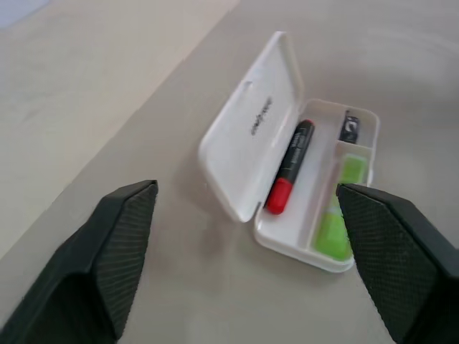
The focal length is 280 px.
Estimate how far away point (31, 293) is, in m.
0.054
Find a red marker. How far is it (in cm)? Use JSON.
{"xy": [277, 198], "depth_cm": 24.1}
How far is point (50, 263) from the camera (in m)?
0.058
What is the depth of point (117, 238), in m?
0.067
